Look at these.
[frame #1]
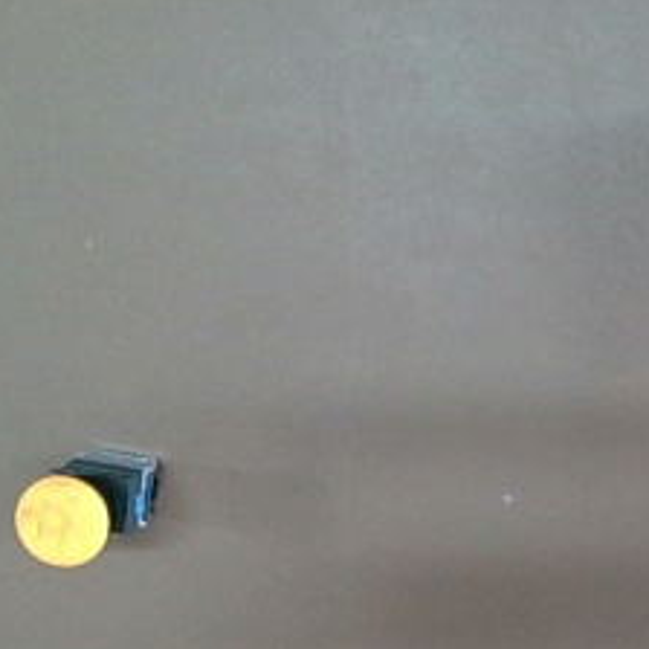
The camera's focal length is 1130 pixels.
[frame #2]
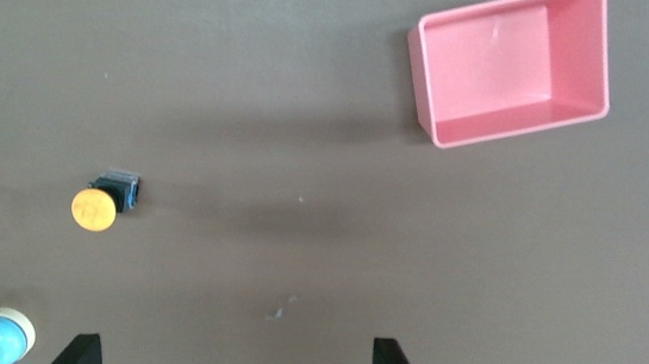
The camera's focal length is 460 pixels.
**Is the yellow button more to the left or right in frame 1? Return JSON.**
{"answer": "left"}

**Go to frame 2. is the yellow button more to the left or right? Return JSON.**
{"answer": "left"}

